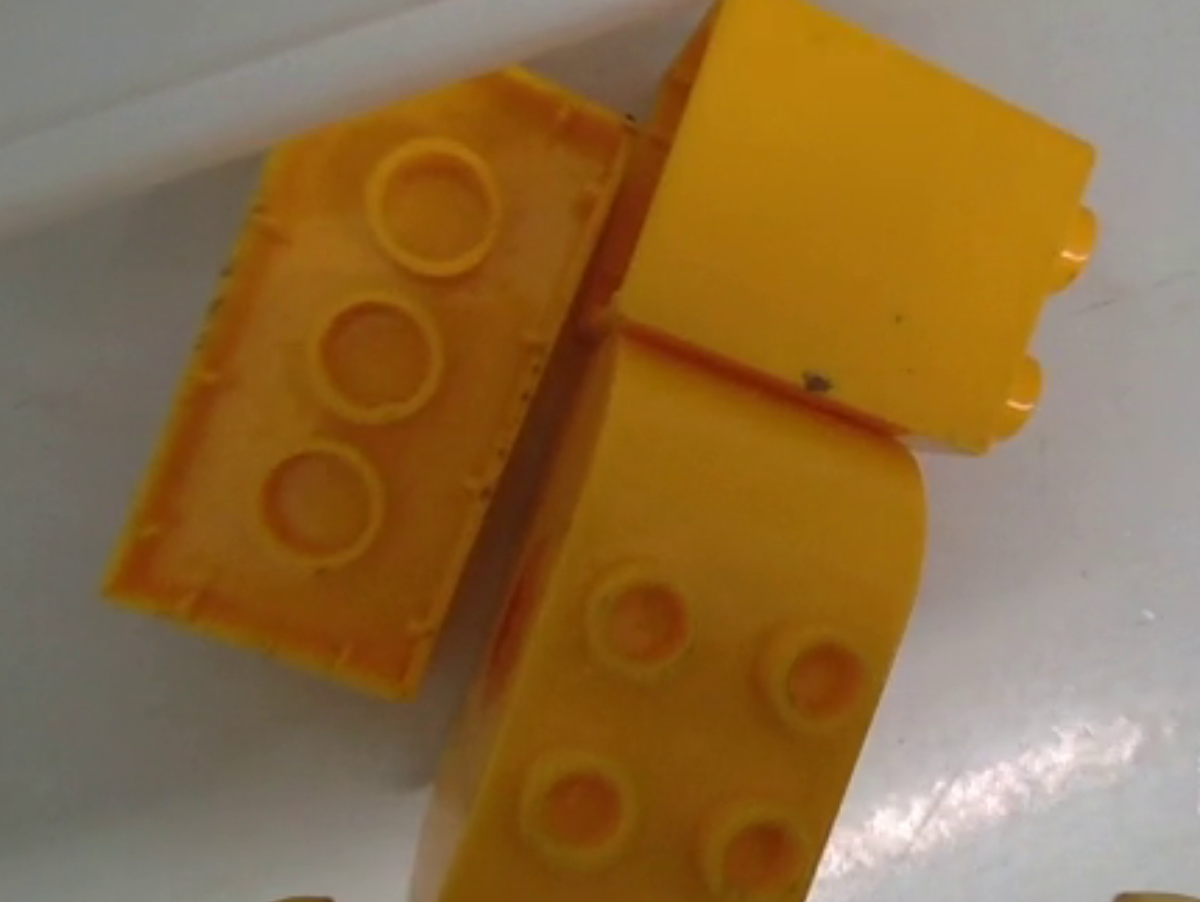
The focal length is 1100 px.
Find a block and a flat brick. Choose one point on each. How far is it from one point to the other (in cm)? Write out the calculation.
Block: at (846, 213), depth ≈ 9.8 cm
Flat brick: at (358, 409), depth ≈ 10.7 cm
Offset in the image plane ≈ 4.9 cm
Depth offset = 10.7 - 9.8 = 0.9 cm
Straight-line distance = sqrt(offset in the image plane^2 + depth offset^2) = sqrt(4.9^2 + 0.9^2) = 5.0 cm
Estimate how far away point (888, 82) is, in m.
0.10
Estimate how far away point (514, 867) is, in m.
0.09
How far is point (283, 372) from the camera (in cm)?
10.5
